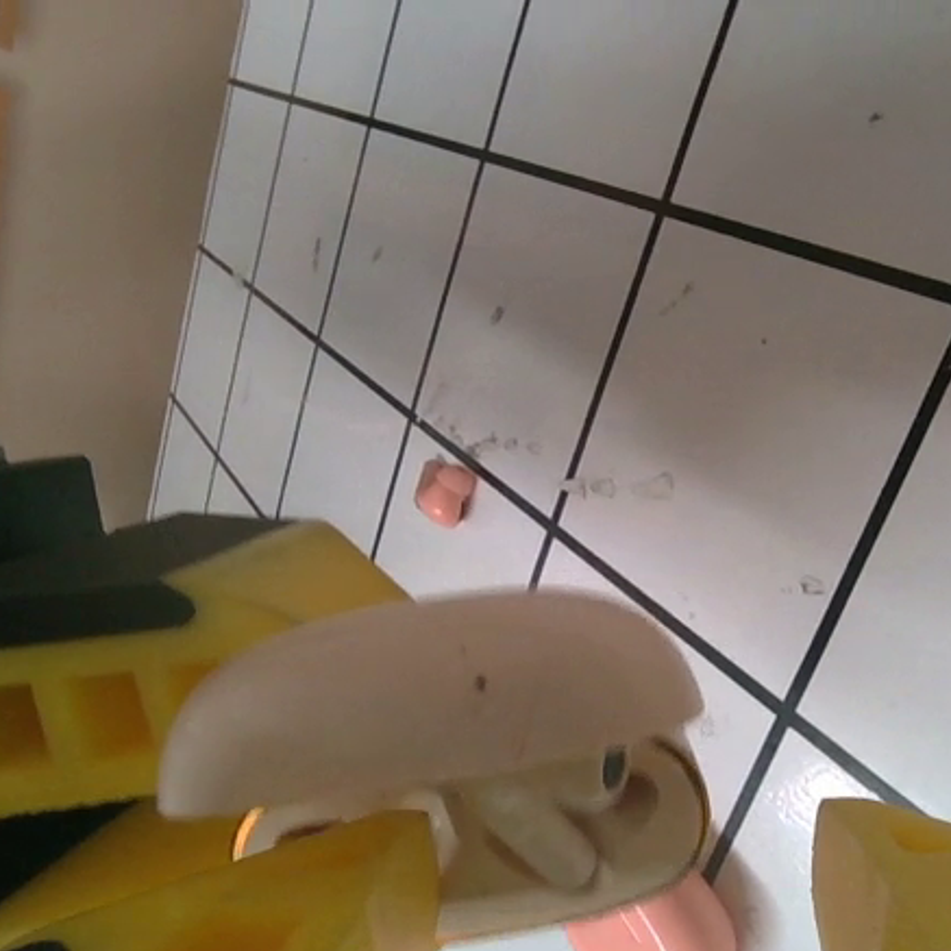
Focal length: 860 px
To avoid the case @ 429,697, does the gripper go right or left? Right
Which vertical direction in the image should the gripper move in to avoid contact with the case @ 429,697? Down
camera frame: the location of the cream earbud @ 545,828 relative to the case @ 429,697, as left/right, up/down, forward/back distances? 9 mm to the right, 17 mm down, 16 mm forward
